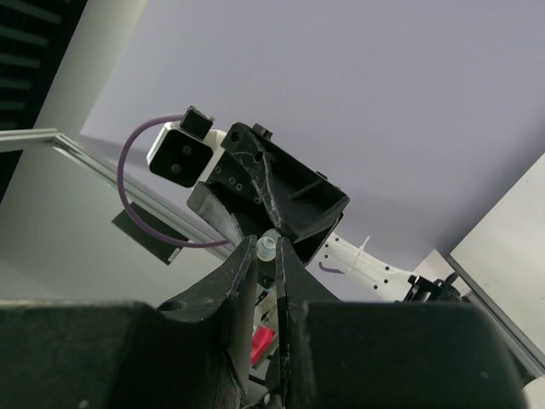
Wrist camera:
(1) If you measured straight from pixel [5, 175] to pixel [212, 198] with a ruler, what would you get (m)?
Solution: 2.675 m.
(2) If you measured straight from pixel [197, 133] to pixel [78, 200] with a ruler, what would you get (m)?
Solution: 2.328 m.
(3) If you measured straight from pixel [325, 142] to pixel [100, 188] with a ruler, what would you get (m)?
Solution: 1.914 m.
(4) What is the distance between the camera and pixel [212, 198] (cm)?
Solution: 24.2 cm.
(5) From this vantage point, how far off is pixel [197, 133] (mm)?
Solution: 276 mm.
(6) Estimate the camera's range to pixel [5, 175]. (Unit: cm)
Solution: 221.8 cm.
